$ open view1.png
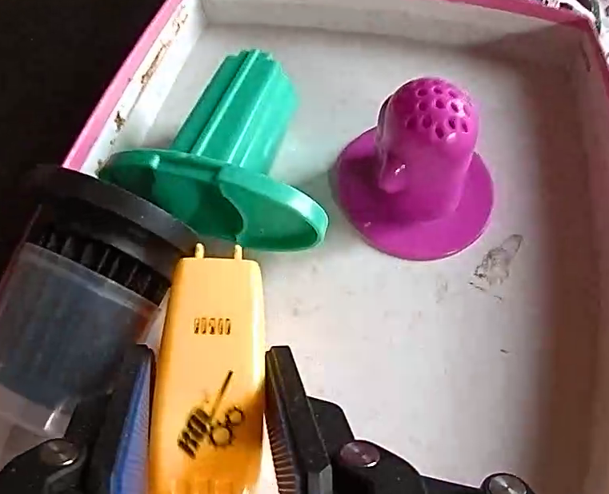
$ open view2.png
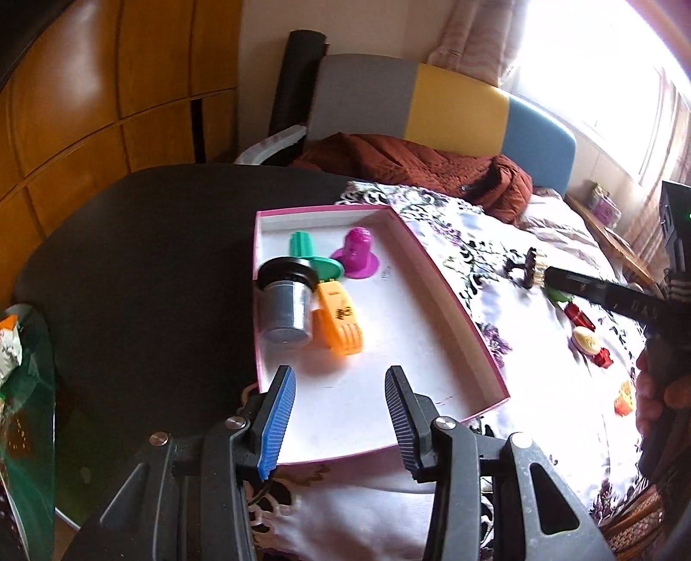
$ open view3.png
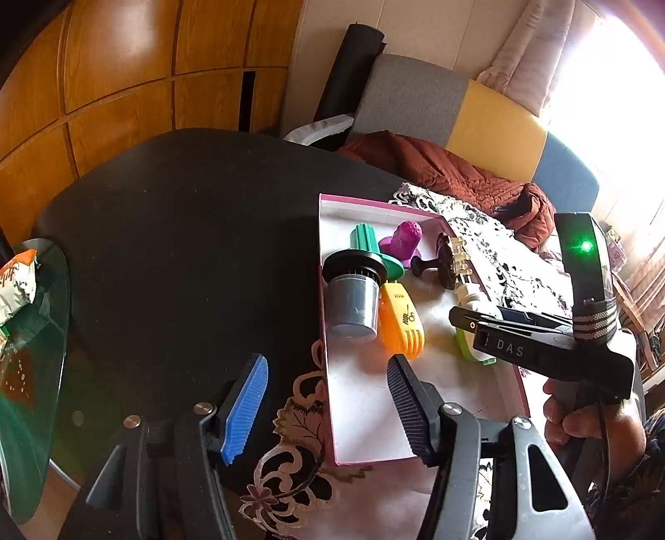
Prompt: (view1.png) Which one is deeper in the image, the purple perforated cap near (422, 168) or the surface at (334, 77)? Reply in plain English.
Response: I think the surface at (334, 77).

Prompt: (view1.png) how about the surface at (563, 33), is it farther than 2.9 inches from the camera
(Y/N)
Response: Y

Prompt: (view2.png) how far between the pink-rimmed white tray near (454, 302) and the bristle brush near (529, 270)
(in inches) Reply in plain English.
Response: Around 6.6 inches, point to point.

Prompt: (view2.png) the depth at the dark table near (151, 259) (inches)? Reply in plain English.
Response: Maybe 11.5 inches.

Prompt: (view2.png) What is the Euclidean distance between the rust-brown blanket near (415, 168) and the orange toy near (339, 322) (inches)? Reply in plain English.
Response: I'd say 25.4 inches.

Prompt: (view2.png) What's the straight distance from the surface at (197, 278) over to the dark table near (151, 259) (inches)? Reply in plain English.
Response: The distance is about 3.8 inches.

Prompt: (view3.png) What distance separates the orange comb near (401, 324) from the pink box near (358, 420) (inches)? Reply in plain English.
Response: I'd say 3.2 inches.

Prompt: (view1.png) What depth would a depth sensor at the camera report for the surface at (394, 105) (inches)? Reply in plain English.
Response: That's 5.5 inches.

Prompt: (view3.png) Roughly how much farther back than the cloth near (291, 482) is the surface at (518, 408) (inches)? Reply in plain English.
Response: Around 1.3 inches, I think.

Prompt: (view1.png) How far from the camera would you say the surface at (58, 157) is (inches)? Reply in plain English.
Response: The depth is 7.5 inches.

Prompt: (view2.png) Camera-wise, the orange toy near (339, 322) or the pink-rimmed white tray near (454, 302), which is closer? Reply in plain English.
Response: The orange toy, I think.

